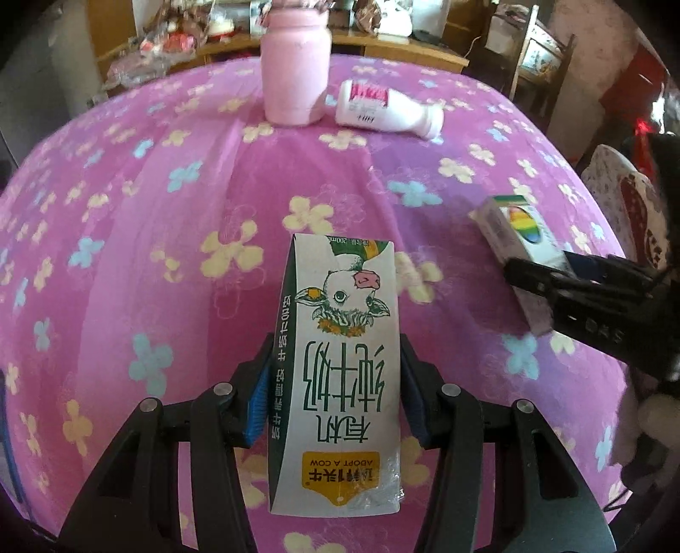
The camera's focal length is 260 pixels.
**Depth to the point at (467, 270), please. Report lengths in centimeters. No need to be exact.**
Estimated at 17 cm.

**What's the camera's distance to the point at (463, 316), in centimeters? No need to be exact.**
I'd estimate 15 cm.

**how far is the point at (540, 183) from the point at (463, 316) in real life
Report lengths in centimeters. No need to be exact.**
I'd say 25 cm.

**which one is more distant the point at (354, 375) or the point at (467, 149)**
The point at (467, 149), it's more distant.

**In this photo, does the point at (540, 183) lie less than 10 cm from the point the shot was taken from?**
No

